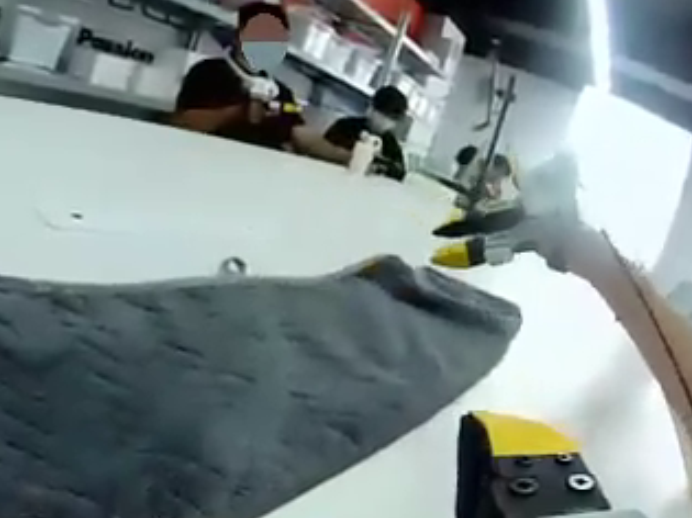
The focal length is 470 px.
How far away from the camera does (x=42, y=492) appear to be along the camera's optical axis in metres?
0.120

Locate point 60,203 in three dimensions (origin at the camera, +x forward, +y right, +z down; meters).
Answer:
(0.354, -0.250, -0.048)

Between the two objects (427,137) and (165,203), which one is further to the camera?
(427,137)

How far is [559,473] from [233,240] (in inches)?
16.03

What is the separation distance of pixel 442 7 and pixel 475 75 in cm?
117.1

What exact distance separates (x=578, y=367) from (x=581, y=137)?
6.067 meters

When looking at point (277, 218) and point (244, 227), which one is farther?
point (277, 218)

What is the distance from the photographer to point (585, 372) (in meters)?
0.536

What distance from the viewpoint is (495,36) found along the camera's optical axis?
5.368m

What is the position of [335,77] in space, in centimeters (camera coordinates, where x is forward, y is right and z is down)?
(342.7, -3.8, -138.5)

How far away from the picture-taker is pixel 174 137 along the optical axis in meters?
0.930

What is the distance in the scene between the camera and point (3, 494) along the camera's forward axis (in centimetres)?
10.9

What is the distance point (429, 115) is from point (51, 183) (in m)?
5.149

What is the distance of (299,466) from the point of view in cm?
20.2

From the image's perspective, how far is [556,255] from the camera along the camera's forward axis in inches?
20.10

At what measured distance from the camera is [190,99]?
166.3cm

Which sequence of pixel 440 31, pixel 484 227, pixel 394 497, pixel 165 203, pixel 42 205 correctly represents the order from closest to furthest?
1. pixel 394 497
2. pixel 42 205
3. pixel 165 203
4. pixel 484 227
5. pixel 440 31

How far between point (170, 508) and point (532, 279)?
1.002 metres

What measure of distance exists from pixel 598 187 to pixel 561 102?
1261mm

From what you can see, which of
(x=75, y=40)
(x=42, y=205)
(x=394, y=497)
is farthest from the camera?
(x=75, y=40)

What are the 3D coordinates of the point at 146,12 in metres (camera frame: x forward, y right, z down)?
(2.374, -1.155, -1.528)

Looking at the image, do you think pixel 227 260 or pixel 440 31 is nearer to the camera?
pixel 227 260

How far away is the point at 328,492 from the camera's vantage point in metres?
0.198
